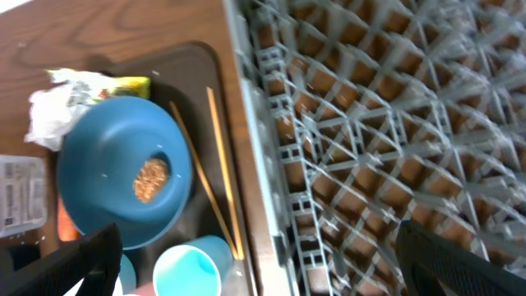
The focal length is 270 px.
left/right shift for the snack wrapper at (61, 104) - 30.9 centimeters left
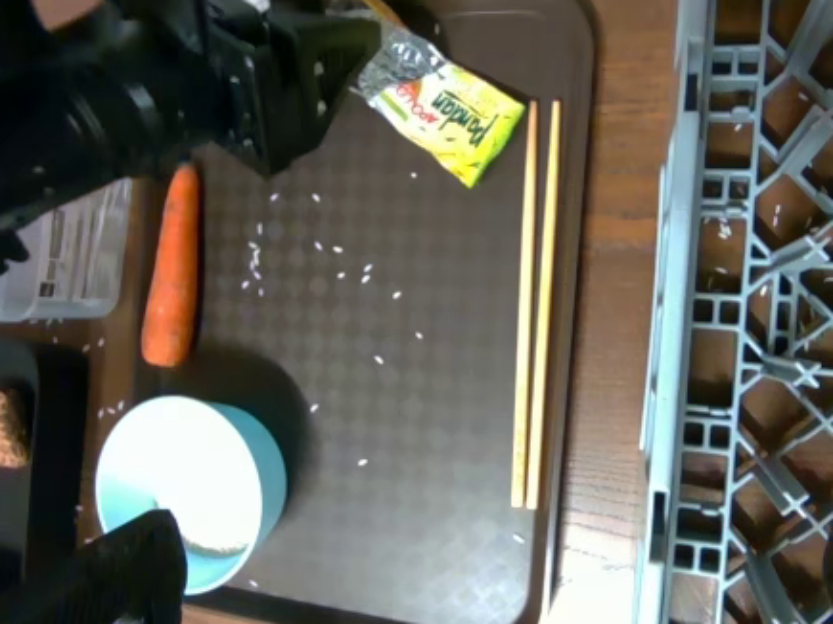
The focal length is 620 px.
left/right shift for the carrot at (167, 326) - 22.4 centimeters left
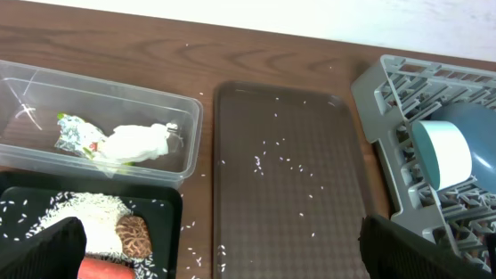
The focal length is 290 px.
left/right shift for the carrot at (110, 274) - 14.1 centimeters left
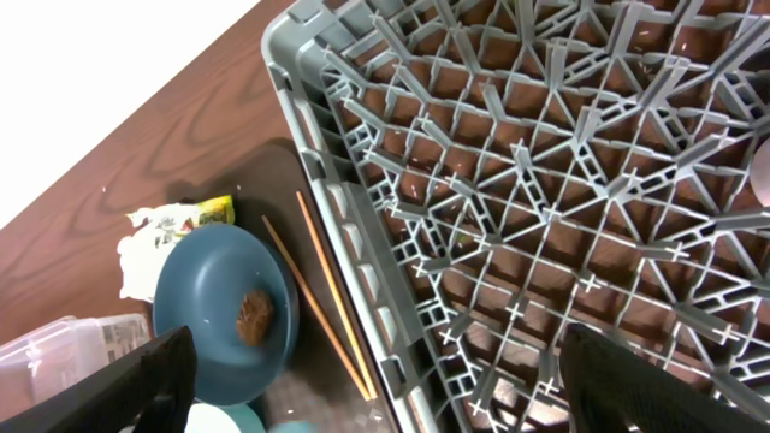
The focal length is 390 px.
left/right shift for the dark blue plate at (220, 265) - 20.4 centimeters left
